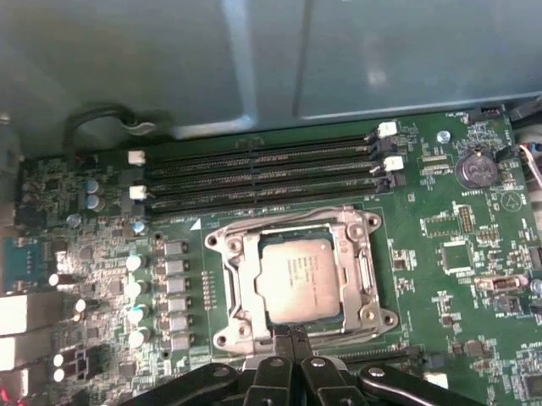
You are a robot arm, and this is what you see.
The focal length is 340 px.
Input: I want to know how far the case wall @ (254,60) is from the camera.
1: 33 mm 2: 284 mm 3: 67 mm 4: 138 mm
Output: 4
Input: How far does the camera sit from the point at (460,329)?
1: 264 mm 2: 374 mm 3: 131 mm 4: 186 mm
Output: 4
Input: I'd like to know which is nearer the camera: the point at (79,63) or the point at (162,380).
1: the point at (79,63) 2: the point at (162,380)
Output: 1
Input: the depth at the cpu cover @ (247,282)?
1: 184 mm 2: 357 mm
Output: 1
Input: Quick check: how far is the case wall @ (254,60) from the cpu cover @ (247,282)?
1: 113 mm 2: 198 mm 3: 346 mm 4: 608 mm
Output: 1
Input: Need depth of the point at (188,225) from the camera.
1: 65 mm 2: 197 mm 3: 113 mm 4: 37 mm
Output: 2
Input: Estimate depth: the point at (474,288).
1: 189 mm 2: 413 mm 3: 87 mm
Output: 1
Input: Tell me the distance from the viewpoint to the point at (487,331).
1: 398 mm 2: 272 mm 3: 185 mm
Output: 3
